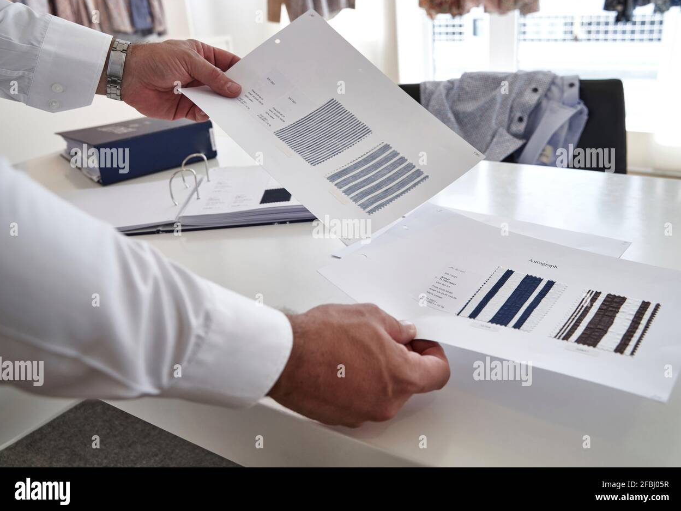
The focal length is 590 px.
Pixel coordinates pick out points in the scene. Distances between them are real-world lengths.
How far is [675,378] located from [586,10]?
3093 millimetres

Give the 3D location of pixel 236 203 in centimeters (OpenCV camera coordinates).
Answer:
(-18, -9, 103)

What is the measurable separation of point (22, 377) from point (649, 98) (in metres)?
3.36

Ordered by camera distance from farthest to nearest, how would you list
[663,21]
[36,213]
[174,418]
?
[663,21] > [174,418] > [36,213]

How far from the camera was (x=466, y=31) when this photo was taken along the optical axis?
3439 mm

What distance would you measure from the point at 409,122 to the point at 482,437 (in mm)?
482

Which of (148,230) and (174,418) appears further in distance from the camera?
(148,230)

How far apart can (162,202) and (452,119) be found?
875 mm

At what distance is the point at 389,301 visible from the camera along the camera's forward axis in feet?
2.09

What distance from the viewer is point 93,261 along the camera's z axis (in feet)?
1.37

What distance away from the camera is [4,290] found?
1.33 ft

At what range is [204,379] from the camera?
0.47m

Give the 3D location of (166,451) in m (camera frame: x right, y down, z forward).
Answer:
(-0.40, 0.45, 1.35)

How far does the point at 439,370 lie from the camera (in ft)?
1.75

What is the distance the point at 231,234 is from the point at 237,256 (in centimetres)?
9

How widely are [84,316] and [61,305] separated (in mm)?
16

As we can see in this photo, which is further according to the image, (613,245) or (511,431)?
(613,245)

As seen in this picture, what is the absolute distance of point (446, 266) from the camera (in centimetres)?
69

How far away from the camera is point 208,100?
2.88 feet

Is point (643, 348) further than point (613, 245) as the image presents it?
No

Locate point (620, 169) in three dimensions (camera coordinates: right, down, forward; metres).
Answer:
(0.69, -0.21, 1.47)

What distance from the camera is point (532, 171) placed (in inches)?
46.0

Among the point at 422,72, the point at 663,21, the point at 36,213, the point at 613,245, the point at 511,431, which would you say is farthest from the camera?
the point at 422,72
